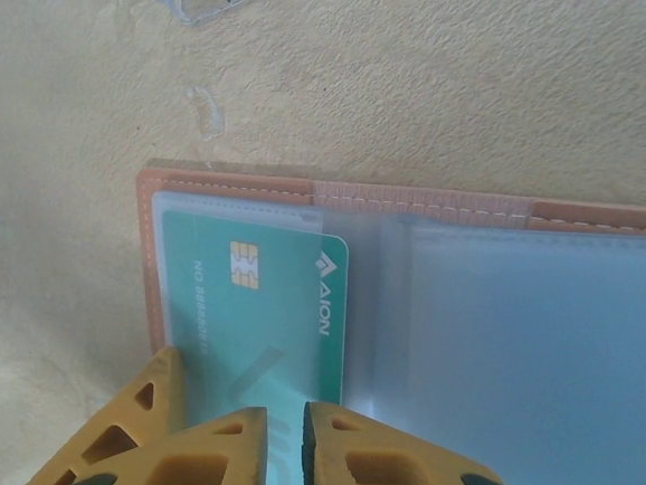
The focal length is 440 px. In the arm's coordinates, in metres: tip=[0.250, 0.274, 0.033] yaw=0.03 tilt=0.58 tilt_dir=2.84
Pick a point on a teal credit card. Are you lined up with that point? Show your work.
Teal credit card: at (265, 319)
Where the gripper would land: (315, 398)
Error right in the picture ≈ -0.015 m
Error up in the picture ≈ 0.016 m
Picture right, in the arm's axes = (cos(yaw), sin(yaw)) = (cos(0.03), sin(0.03)) = (1.000, 0.030)
Picture up, in the arm's axes = (-sin(yaw), cos(yaw)) = (-0.030, 1.000)
Move = error right * picture right + error up * picture up = -0.015 * (1.000, 0.030) + 0.016 * (-0.030, 1.000) = (-0.015, 0.016) m
Target = tip + move = (0.250, 0.274) + (-0.015, 0.016) = (0.235, 0.290) m
Distance to move = sqrt((-0.015)^2 + 0.016^2) = 0.022 m
Lined up (within 0.02 m)? 0.022 >= 0.02, so no
